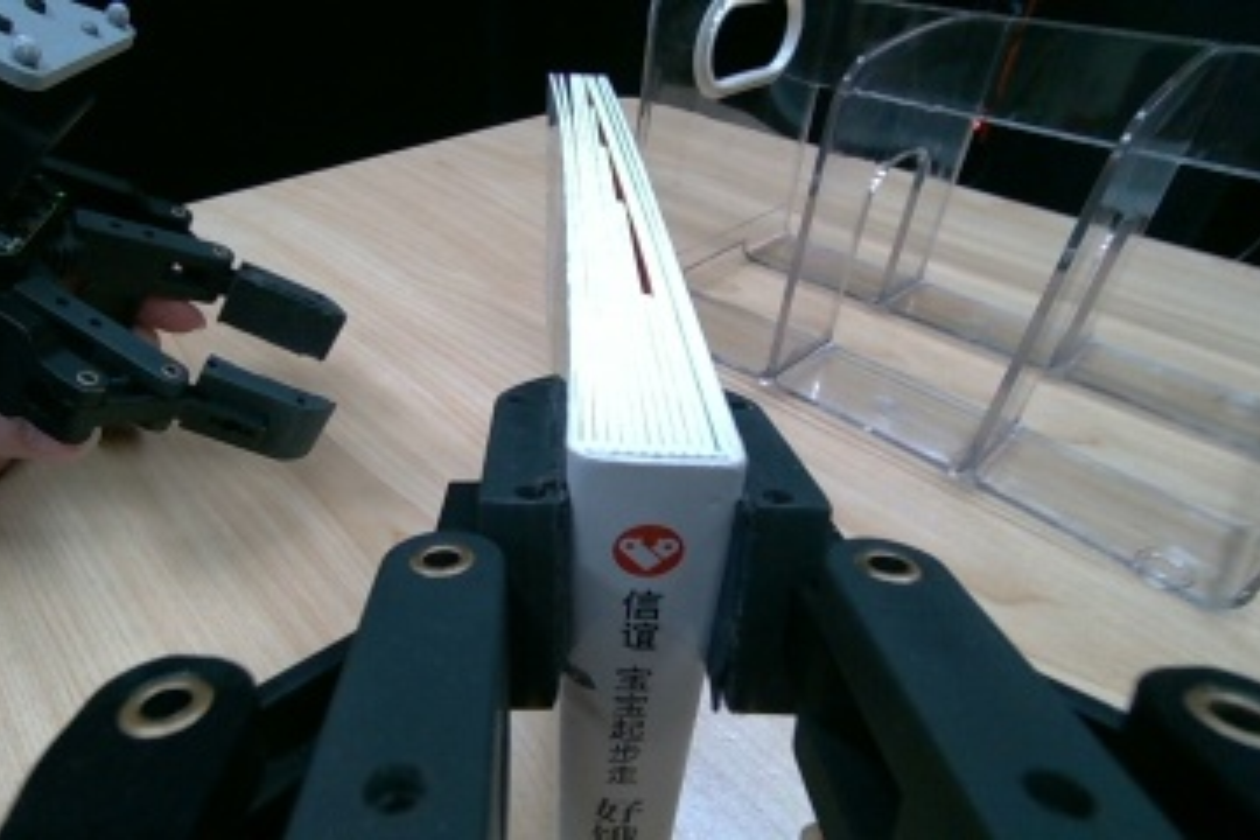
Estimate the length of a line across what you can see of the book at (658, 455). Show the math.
Actual span: about 1.7 cm
Edge pixels: (570, 457), (745, 454)
Span in the image = sqrt((745 - 570)^2 + (457 - 454)^2) = 175 px
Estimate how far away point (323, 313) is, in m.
0.273
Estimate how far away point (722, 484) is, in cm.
7.6
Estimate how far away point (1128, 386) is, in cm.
31.6
